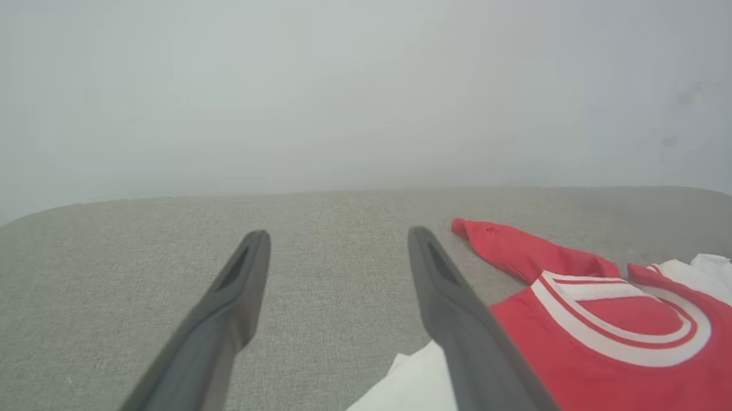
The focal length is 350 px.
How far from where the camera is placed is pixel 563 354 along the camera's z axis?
8.60 inches

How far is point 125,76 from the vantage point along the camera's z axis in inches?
20.86

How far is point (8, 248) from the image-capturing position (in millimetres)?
336

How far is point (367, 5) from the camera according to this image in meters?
0.537

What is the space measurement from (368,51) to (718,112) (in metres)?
0.775

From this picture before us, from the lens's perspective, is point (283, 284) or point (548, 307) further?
point (283, 284)

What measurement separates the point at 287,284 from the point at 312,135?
37.8 centimetres

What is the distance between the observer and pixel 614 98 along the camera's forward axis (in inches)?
27.03

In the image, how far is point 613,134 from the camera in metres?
0.728

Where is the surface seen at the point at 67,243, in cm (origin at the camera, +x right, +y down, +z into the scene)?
(-30.4, 3.9, 34.1)

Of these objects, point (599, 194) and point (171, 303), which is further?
point (599, 194)

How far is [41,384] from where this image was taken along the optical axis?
0.210 m

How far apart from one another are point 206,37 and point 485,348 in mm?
595

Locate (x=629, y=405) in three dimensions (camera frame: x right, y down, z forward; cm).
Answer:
(14.9, 11.3, 19.3)

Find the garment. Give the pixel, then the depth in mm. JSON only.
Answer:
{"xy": [615, 368], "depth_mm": 207}

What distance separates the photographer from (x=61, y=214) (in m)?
0.400

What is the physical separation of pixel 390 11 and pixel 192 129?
1.226ft

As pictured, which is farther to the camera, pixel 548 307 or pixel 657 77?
pixel 657 77
